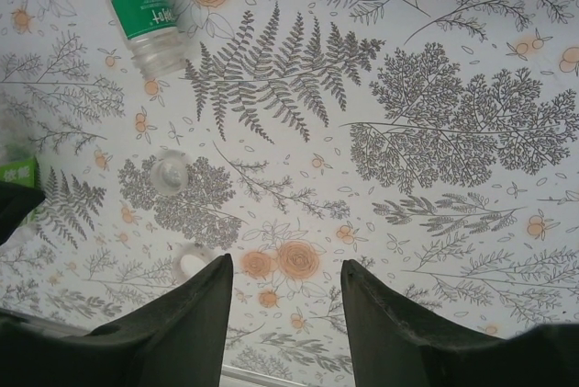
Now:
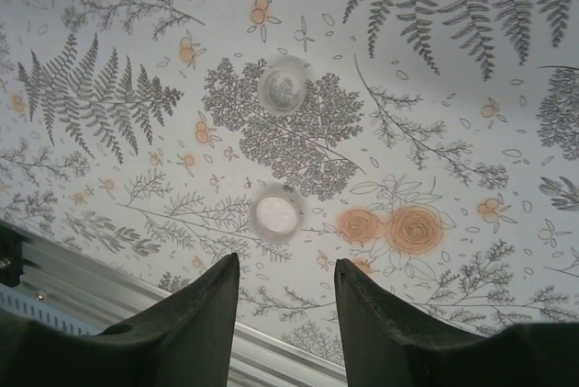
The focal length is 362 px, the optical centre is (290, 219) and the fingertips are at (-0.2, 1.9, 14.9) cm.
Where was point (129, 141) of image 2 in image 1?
[78, 230]
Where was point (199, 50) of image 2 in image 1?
[108, 157]
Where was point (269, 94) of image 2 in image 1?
[163, 179]
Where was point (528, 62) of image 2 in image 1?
[330, 124]
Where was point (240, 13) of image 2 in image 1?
[128, 127]
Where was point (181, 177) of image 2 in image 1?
[121, 251]
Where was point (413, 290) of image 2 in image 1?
[313, 306]
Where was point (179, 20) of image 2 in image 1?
[89, 139]
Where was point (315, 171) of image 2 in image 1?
[213, 229]
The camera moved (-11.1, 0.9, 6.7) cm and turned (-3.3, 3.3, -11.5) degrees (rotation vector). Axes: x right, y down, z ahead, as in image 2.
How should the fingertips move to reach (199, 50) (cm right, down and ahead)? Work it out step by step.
Same point in image 1: (108, 157)
Lens distortion: small
Without the rotation = (108, 157) rotated by (3.3, -3.3, 11.5) degrees = (97, 94)
Parallax in x = 97 − 199 = -102 px
Pixels from centre = 97 − 290 = -193 px
Depth = (focal length × move right − pixels from centre × move ahead) ÷ parallax = (362 × (-11.1) − (-193) × 6.7) ÷ (-102) = (-4018.2 − (-1293.1)) ÷ (-102) = -2725.1 ÷ (-102) = 26.7 cm
Right of the camera = (x − centre x) × depth ÷ focal length = (199 − 290) × 26.7 ÷ 362 = -6.7 cm
Down from the camera = (y − centre y) × depth ÷ focal length = (50 − 219) × 26.7 ÷ 362 = -12.5 cm
From the fingertips = (right, down, depth) − fingertips = (-6.7, -12.5, 26.7) − (-0.2, 1.9, 14.9) = (-6.5, -14.4, 11.8) cm
Between the fingers? no
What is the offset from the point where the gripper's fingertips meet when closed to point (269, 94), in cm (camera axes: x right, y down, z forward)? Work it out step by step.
Same point in image 1: (163, 179)
Lens distortion: small
Without the rotation = (163, 179) rotated by (3.3, -3.3, 11.5) degrees = (151, 129)
Parallax in x = 151 − 269 = -118 px
Pixels from centre = 151 − 290 = -139 px
Depth = (focal length × move right − pixels from centre × move ahead) ÷ parallax = (362 × (-11.1) − (-139) × 6.7) ÷ (-118) = (-4018.2 − (-931.3)) ÷ (-118) = -3086.9 ÷ (-118) = 26.2 cm
Right of the camera = (x − centre x) × depth ÷ focal length = (269 − 290) × 26.2 ÷ 362 = -1.5 cm
Down from the camera = (y − centre y) × depth ÷ focal length = (94 − 219) × 26.2 ÷ 362 = -9.0 cm
From the fingertips = (right, down, depth) − fingertips = (-1.5, -9.0, 26.2) − (-0.2, 1.9, 14.9) = (-1.3, -10.9, 11.3) cm
Between the fingers? no
